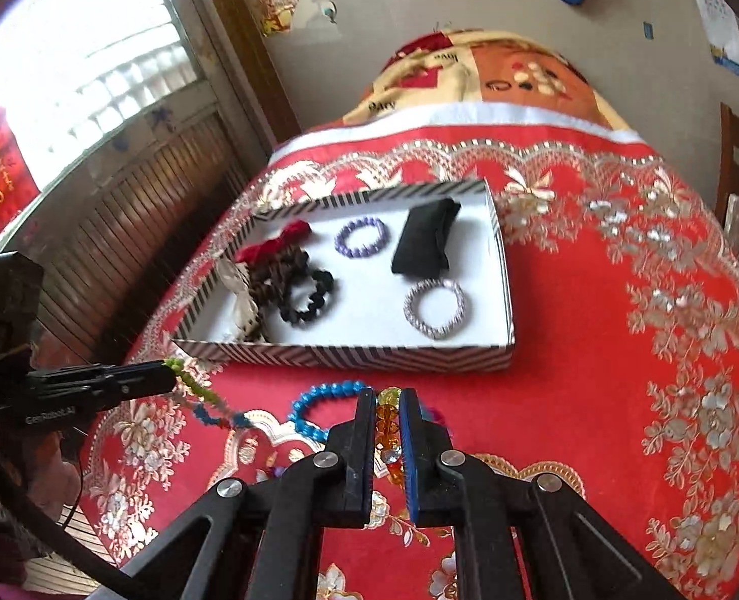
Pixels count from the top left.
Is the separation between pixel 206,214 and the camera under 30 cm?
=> No
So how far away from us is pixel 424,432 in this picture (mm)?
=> 88 mm
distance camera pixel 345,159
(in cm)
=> 48.4 cm
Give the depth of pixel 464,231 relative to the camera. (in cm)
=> 32.0 cm
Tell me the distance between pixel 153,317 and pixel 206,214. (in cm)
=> 33.6 cm
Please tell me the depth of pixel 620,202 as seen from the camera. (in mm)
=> 289 mm
